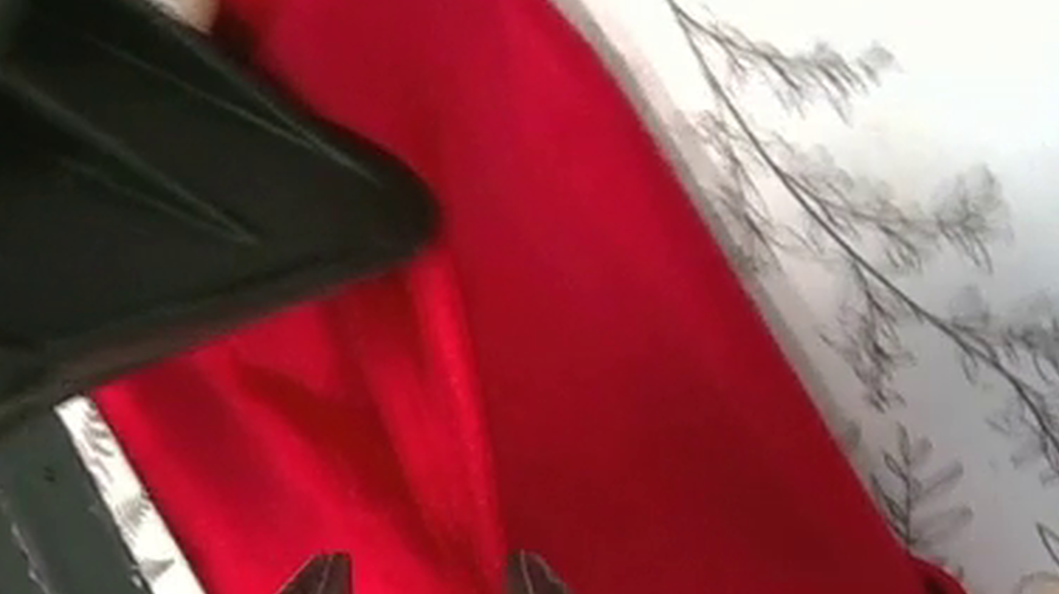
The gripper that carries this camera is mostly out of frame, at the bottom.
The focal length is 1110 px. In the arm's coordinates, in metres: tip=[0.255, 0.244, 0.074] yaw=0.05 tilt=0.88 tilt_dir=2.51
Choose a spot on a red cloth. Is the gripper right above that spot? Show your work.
Red cloth: pixel (567, 389)
Where the gripper would land: (641, 471)
Offset right in the picture ≈ -0.014 m
Offset up in the picture ≈ 0.011 m
Picture right, in the arm's axes = (cos(yaw), sin(yaw)) = (cos(0.05), sin(0.05)) = (0.999, 0.050)
Picture up, in the arm's axes = (-sin(yaw), cos(yaw)) = (-0.050, 0.999)
Move = offset right · picture right + offset up · picture up = -0.014 · (0.999, 0.050) + 0.011 · (-0.050, 0.999) = (-0.015, 0.010) m
New position = tip + move = (0.255, 0.244) + (-0.015, 0.010) = (0.240, 0.254) m
Length of the move = √((-0.015)² + 0.010²) = 0.018 m
Lined up (within 0.02 m)? 0.018 < 0.02, so yes
